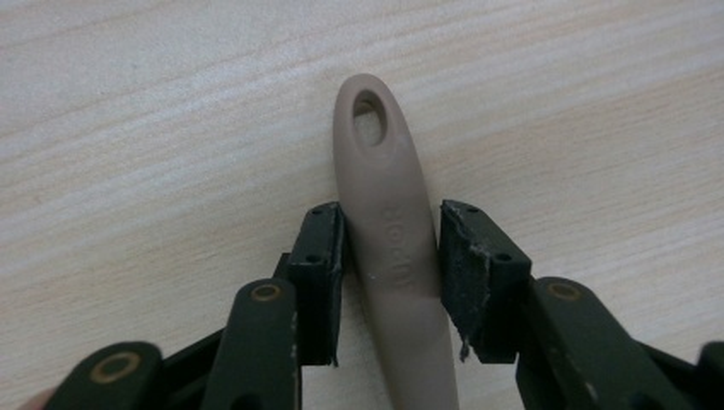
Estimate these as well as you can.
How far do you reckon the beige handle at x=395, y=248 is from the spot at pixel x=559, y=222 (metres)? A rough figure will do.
0.07 metres
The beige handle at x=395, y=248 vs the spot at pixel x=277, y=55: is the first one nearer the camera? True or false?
true
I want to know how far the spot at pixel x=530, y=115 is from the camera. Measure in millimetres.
119 millimetres
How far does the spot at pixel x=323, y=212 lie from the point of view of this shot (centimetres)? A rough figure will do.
9 centimetres
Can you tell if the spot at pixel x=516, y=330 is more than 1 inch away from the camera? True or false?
true
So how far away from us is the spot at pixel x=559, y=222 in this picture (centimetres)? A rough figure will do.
12 centimetres
